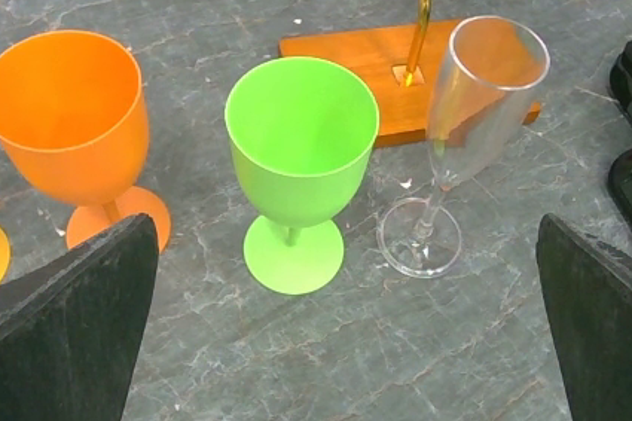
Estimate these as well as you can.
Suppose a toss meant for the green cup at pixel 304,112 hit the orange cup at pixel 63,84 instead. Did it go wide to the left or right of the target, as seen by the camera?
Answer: Left.
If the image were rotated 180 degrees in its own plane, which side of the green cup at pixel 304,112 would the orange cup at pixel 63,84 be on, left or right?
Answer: Right.
